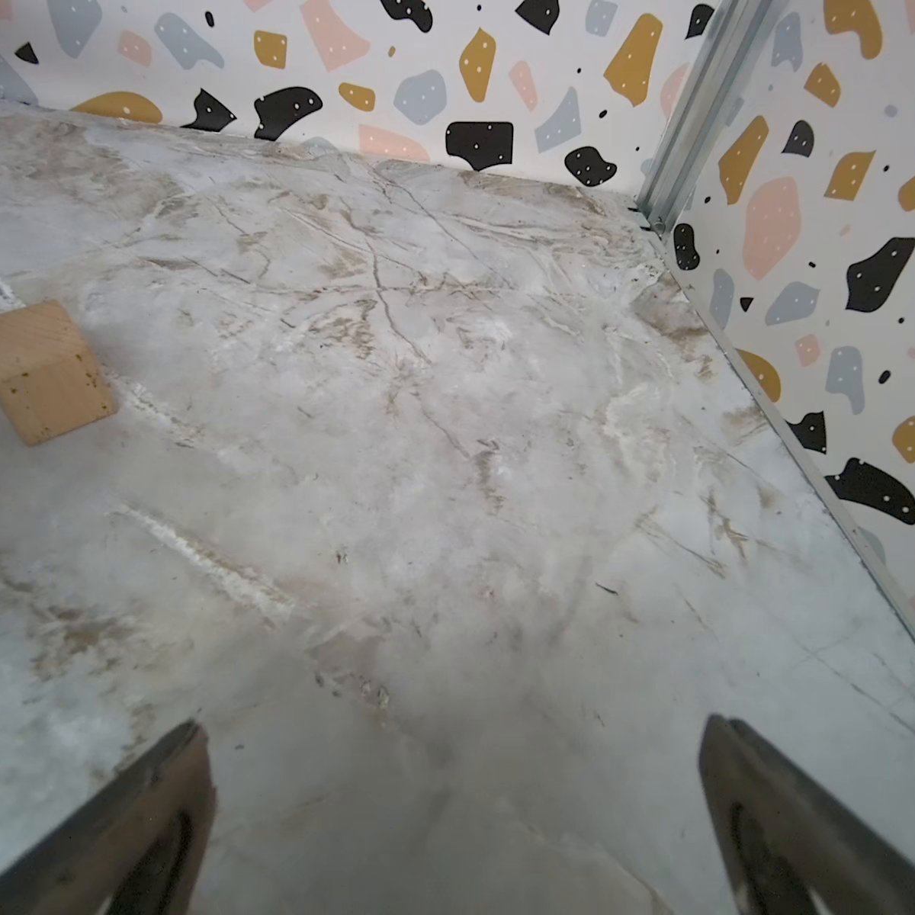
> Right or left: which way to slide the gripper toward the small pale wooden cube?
left
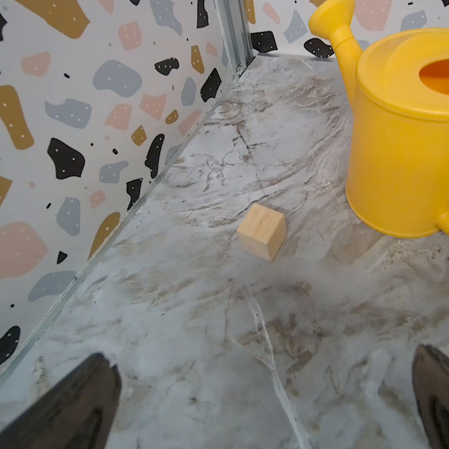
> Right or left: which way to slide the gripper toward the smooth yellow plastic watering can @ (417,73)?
right
